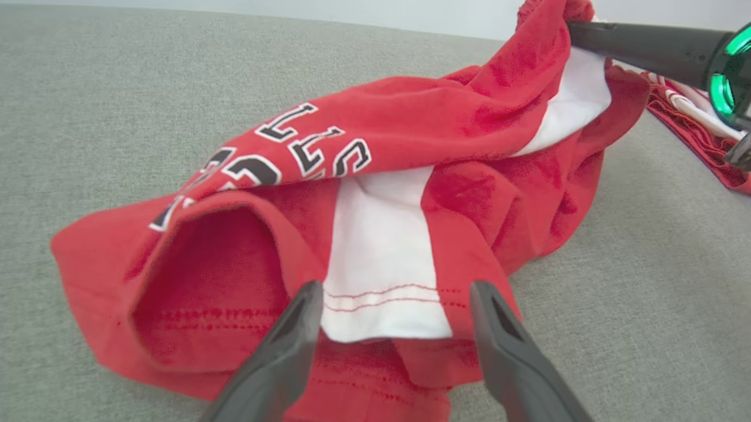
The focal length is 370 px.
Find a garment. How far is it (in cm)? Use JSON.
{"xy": [412, 183], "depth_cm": 13.5}
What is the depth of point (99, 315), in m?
0.11
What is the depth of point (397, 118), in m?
0.14
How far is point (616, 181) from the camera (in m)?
0.25
